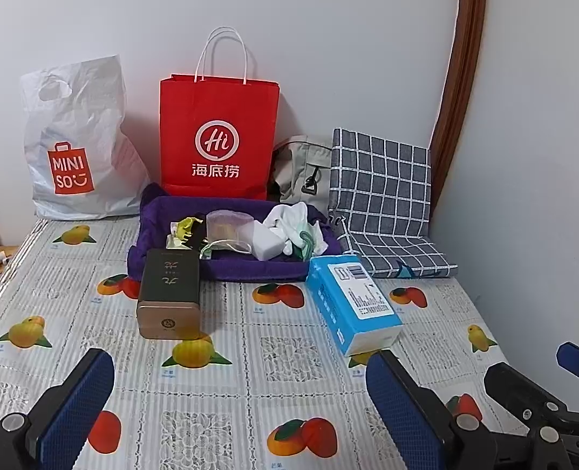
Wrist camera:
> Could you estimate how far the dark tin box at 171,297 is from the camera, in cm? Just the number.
38.5
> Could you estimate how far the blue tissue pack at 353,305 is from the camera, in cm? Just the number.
44.9
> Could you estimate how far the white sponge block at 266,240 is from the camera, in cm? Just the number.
58.5
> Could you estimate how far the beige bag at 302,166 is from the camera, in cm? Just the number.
71.3
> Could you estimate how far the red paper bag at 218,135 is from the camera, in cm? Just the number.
61.5
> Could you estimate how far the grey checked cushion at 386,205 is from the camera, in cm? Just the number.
71.0
